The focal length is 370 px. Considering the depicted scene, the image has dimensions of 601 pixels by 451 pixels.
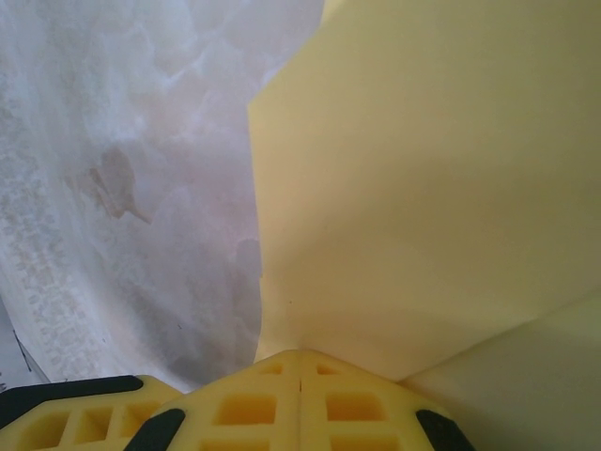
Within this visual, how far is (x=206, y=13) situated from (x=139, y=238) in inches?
3.40

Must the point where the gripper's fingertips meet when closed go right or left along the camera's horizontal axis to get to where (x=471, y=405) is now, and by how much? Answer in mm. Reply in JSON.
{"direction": "right", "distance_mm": 29}

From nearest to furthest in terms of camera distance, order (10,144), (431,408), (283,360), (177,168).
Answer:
(431,408), (283,360), (177,168), (10,144)

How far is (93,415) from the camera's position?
10.0 centimetres

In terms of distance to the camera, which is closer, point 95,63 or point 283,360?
point 283,360

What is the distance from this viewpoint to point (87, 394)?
105 mm

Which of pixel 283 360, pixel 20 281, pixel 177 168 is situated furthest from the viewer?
pixel 20 281

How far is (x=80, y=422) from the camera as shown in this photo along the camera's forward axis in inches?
3.77

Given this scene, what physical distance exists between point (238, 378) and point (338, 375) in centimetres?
2.0

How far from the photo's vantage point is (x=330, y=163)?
0.225 ft

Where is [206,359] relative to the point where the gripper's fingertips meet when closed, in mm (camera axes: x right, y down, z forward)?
(-34, 11, 38)

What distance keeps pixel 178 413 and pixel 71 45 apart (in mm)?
127

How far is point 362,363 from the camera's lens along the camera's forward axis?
3.11 inches

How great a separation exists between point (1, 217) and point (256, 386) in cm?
35.5

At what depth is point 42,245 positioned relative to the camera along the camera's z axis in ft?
0.81

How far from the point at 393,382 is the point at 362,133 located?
4.8cm

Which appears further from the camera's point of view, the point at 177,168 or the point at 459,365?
the point at 177,168

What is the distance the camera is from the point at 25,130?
0.627 ft

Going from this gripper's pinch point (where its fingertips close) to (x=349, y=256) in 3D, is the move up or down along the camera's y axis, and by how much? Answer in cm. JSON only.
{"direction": "up", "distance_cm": 3.0}

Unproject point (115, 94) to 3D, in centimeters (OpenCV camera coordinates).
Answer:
(-5.9, -4.3, 11.6)

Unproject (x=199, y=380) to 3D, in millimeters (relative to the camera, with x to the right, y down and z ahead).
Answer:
(-39, 58, 141)

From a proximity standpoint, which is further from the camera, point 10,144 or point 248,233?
point 10,144

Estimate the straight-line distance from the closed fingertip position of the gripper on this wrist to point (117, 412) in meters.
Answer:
0.05

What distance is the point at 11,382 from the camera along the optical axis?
0.54m

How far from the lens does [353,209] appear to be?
68 mm

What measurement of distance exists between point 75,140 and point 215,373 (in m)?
0.11

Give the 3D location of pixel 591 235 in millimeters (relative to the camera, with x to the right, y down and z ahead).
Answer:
(36, 1, 45)
